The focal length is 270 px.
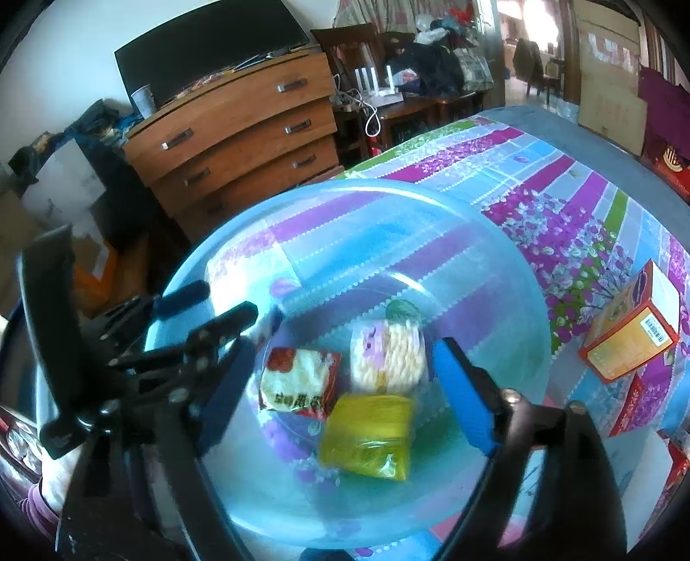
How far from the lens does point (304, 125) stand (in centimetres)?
91.2

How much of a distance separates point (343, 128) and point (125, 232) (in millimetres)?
1148

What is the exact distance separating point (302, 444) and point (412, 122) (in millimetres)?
1442

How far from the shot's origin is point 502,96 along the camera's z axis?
189.8cm

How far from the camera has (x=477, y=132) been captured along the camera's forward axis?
60.0cm

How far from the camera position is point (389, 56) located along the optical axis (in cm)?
123.5

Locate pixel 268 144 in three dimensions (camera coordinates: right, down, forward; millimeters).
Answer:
(-273, -492, 897)

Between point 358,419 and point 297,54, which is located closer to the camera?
point 358,419

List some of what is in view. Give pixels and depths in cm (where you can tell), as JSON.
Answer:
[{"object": "clear blue basin", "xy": [496, 242]}, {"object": "orange box", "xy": [630, 332]}, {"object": "red-and-white snack pack", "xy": [298, 384], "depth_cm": 24.9}, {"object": "wooden dresser", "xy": [242, 125], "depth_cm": 75.8}, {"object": "yellow pack", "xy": [367, 436]}, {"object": "pale pack", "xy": [386, 356], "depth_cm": 25.4}]

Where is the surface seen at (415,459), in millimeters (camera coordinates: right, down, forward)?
(69, 170, 192)

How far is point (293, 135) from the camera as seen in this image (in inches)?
36.46

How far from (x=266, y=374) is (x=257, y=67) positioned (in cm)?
97.2

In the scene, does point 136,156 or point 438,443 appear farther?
point 136,156

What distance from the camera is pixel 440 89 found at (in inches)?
46.14

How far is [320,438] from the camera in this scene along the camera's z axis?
228 millimetres

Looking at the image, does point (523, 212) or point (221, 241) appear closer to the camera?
point (221, 241)

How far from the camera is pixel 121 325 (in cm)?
13.3

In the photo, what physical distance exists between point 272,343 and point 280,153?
862mm
